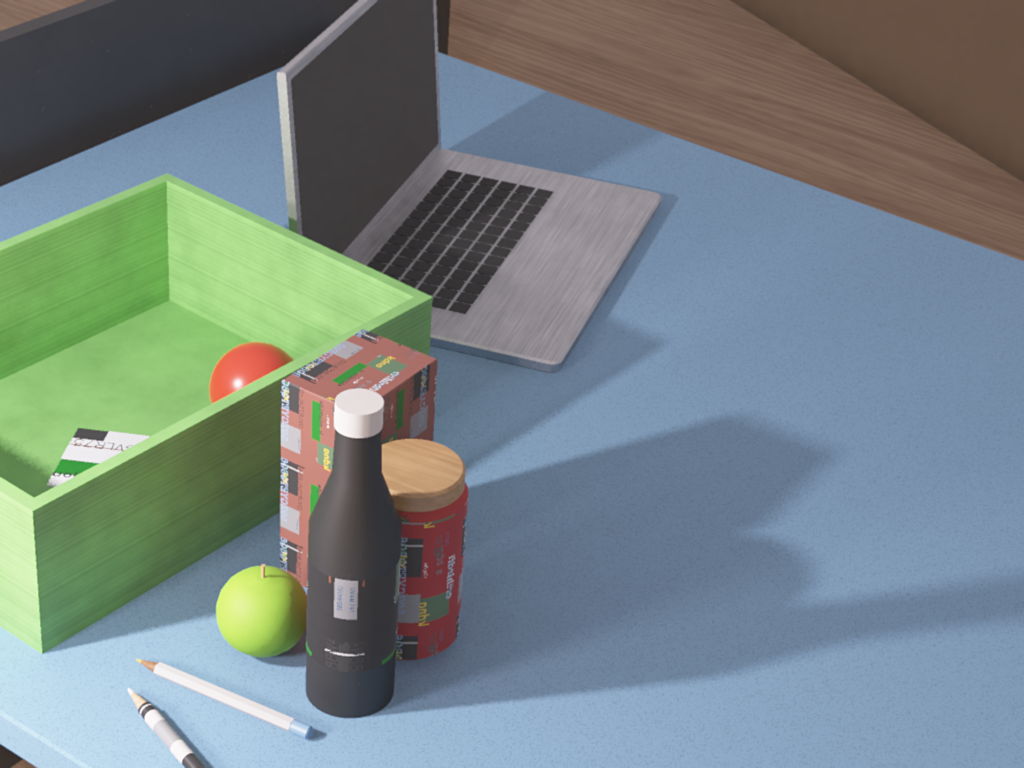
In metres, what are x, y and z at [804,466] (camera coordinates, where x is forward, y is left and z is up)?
(1.651, -0.236, -0.067)

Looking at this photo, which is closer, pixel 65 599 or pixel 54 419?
pixel 65 599

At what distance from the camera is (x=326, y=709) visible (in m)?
1.357

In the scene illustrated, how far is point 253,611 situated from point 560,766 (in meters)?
0.230

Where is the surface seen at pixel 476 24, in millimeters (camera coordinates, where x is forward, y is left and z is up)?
(4371, 76, 769)

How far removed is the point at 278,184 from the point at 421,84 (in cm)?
17.2

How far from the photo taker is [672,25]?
4442mm

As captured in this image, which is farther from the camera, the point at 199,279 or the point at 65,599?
the point at 199,279

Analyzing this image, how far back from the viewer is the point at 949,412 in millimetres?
1736

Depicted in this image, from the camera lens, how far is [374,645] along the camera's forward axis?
1330 millimetres

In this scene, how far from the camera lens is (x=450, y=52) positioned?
13.886ft

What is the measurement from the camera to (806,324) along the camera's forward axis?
1848mm

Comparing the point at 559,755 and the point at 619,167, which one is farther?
the point at 619,167

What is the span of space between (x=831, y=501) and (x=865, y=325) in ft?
0.956

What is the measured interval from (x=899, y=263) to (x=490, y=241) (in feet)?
1.297

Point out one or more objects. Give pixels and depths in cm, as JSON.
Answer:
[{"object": "pencil", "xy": [229, 699], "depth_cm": 135.4}, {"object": "laptop", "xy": [444, 207], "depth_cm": 196.7}]

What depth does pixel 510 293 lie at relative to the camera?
1835 mm

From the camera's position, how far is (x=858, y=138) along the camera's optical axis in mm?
4006
